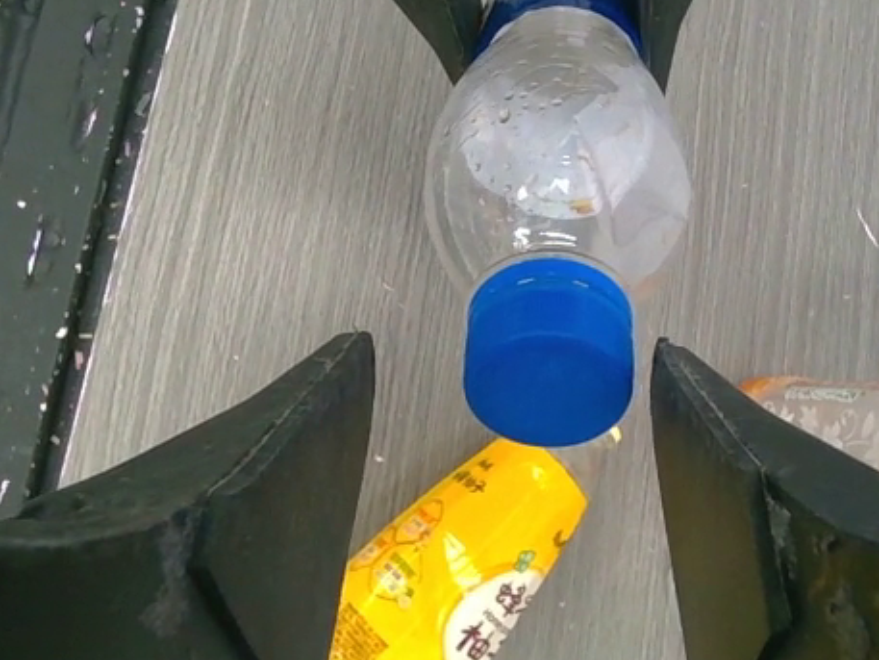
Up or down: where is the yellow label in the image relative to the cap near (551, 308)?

down

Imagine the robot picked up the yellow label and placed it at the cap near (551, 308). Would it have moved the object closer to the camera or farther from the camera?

closer

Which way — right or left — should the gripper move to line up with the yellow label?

left

